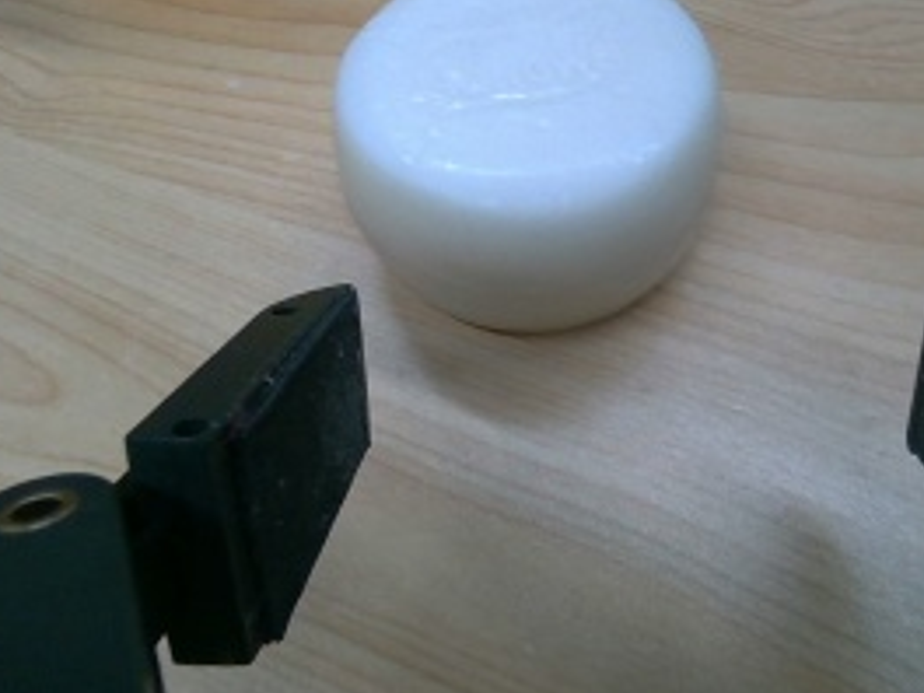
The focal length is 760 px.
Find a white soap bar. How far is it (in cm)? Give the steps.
Pixel: (530, 103)
Edge pixels: (337, 145), (715, 145)
Span in the image = 715 - 337 = 378 px
Actual span ≈ 6.0 cm
Distance = focal length * actual span / span in the image = 760 * 6.0 / 378 = 12.1 cm
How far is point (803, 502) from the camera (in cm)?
12.2
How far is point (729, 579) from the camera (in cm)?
11.6
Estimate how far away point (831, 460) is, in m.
0.126
